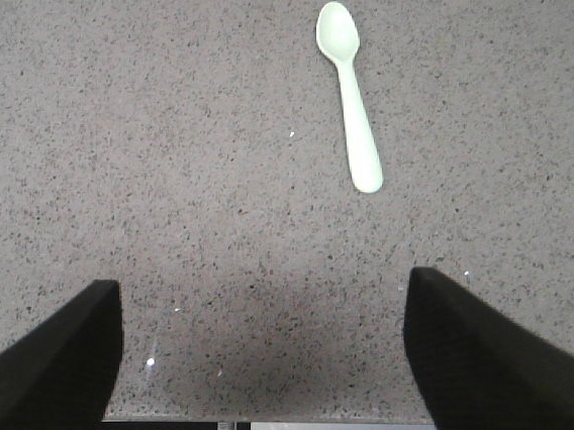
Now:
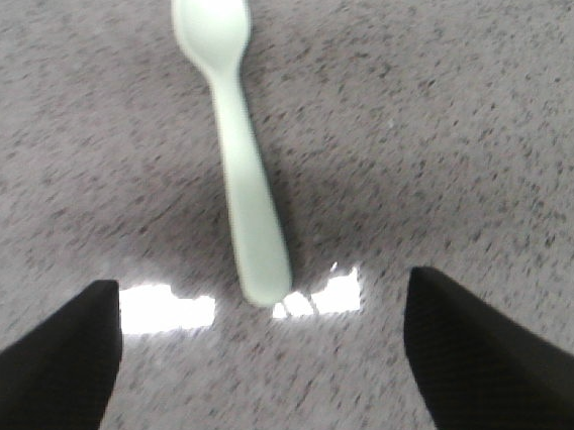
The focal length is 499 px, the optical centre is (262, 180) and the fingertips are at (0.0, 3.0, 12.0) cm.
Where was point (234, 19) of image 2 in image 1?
[352, 38]
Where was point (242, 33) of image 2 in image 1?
[355, 46]
